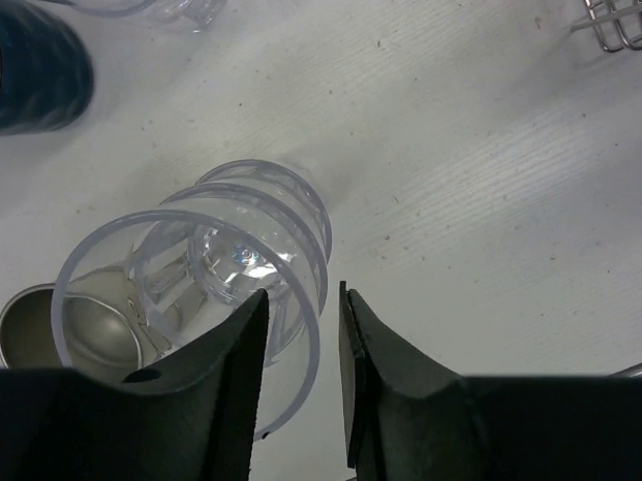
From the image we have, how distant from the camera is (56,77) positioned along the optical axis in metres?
0.247

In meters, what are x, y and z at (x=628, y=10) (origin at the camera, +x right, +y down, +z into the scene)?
(0.192, -0.143, 0.247)

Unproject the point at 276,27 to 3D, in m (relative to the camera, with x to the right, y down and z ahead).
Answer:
(-0.030, -0.142, 0.267)

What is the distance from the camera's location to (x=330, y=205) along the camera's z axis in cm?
29.8

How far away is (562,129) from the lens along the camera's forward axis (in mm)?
269

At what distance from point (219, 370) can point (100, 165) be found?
0.921 ft

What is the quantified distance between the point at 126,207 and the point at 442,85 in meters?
0.250

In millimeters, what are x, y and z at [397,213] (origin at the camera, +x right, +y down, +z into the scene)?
(56, -20, 295)

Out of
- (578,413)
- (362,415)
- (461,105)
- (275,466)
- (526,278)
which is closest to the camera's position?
(578,413)

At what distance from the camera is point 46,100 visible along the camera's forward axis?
0.246m

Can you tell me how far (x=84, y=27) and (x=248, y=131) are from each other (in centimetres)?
13.2

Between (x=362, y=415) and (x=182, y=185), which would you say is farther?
(x=182, y=185)

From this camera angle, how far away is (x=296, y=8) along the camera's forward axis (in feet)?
0.864

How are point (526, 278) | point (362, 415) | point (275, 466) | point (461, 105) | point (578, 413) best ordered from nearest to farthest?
1. point (578, 413)
2. point (362, 415)
3. point (461, 105)
4. point (526, 278)
5. point (275, 466)

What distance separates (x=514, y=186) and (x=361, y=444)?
0.803ft

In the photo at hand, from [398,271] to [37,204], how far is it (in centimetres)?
28.8

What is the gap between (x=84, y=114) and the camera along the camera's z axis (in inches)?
11.61

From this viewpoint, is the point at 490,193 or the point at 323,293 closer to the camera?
the point at 490,193

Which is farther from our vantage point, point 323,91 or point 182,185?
point 182,185

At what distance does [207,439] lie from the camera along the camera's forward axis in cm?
7.3

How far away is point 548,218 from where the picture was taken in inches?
11.29

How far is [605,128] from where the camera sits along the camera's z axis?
0.876 ft

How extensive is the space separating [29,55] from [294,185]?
171 millimetres
